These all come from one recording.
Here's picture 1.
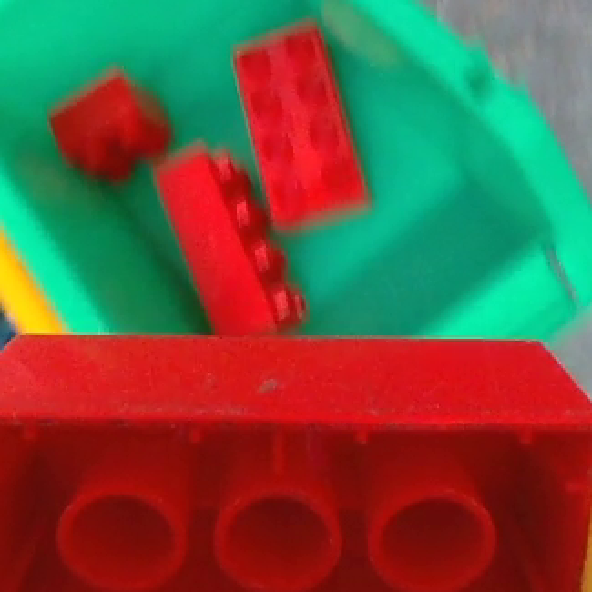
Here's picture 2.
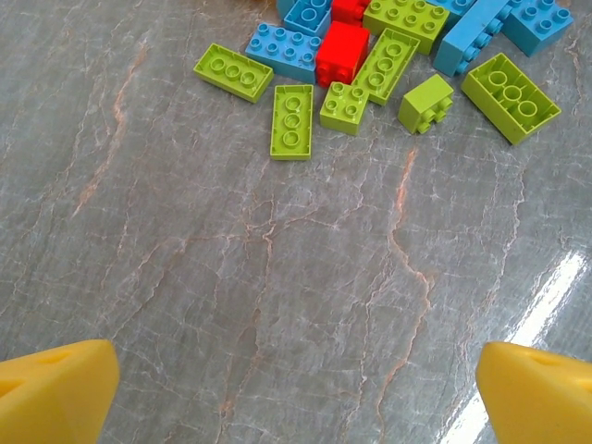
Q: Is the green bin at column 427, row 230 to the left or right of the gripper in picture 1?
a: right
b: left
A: a: right
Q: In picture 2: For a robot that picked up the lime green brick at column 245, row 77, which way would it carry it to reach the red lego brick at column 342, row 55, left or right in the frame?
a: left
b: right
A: b: right
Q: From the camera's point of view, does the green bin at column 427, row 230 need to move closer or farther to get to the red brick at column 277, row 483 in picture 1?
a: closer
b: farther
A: a: closer
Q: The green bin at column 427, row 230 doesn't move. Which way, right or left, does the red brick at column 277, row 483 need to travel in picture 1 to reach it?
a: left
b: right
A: b: right
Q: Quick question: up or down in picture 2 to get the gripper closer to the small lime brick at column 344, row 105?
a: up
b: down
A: a: up
